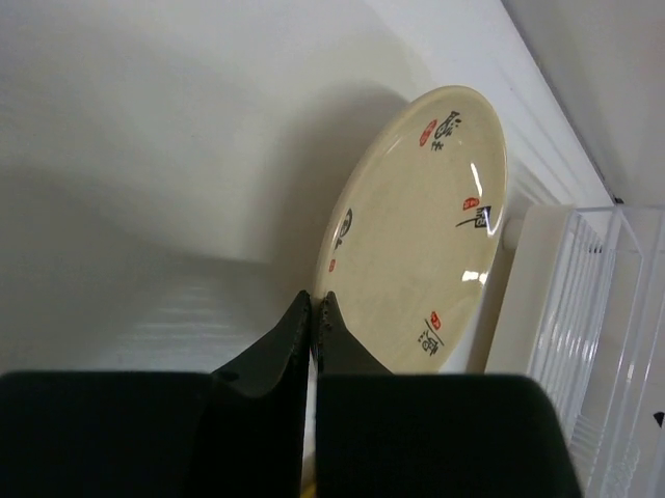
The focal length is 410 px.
am i right that point column 448, row 241 is further from camera than point column 618, row 68
Answer yes or no.
=> no
The plate at column 420, row 229 is how far from the camera? Use centimeters.
=> about 20.5 centimeters
Relative to point column 10, row 227, how far back does point column 516, row 276 sit? Use centimeters.
=> about 22.8 centimeters
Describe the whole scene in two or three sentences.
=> A cream plate decorated with small red and black markings is seen at an angle over a pale surface, with the tips of a black gripper at its edge. To the right is a white, slatted rack-like object. Soft shadows fall across the pale surface on the left.
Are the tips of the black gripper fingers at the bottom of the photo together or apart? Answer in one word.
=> Together
Looking from the camera, how much further away is point column 404, row 167 than point column 141, row 302? Use centimeters.
=> about 5.0 centimeters
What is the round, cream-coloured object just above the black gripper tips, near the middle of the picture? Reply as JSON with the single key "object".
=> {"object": "plate"}
